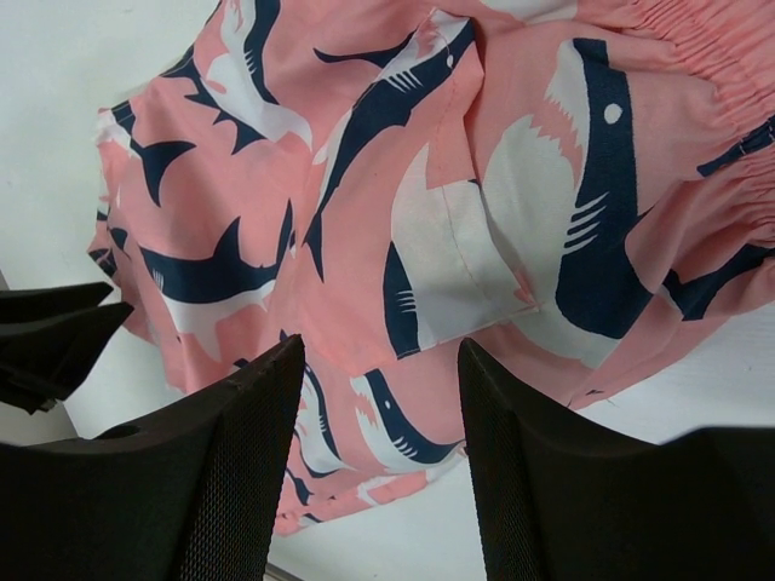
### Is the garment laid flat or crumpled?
The garment is crumpled, with loose folds.

### Camera view: the gathered waistband seen at (678,49) left or right of the gripper?
Right.

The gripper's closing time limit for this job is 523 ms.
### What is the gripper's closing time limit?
523 ms

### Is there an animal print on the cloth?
Yes, the cloth has an animal print on it.

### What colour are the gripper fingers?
The gripper fingers are black.

### How far should the end effector advance along its axis to be level with the fabric seen at (363,182)? Roughly is fine.
59 millimeters.

### How far does the TCP still need to travel forward to reach the level of the gathered waistband seen at (678,49)? Roughly is fine.
21 millimeters.

